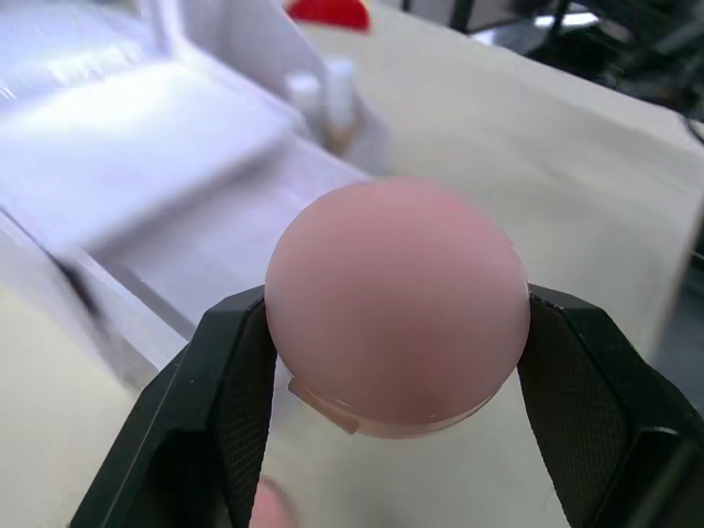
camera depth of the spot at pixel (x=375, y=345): 8 cm
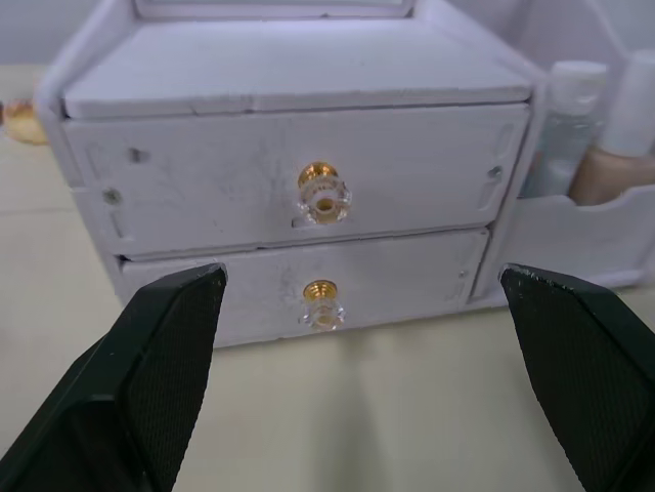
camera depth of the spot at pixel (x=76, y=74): 14 cm
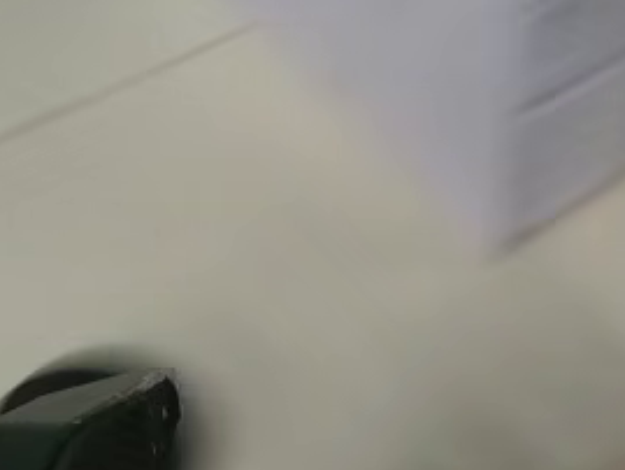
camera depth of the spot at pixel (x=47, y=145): 34 cm
